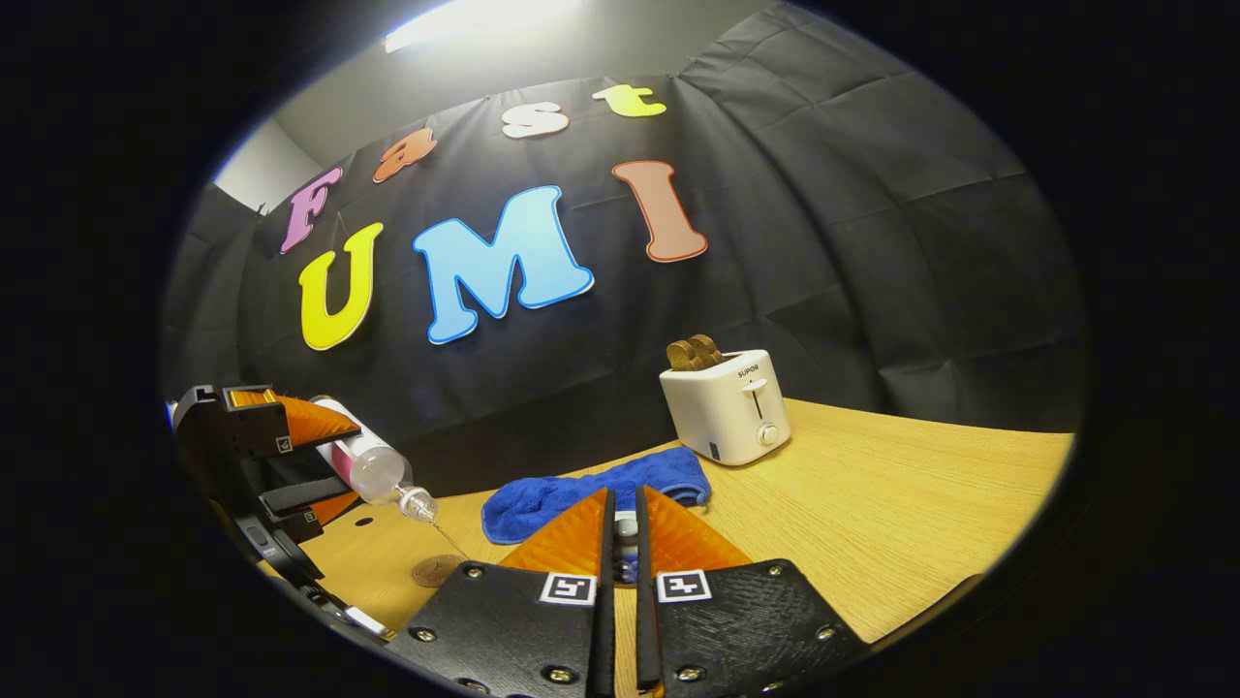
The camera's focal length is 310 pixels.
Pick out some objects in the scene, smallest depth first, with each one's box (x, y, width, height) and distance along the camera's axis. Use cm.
- blue cloth: [481, 447, 229, 98]; 36.9 cm
- white toaster: [660, 350, 130, 115]; 36.9 cm
- blue letter M: [413, 185, 181, 159]; 58.1 cm

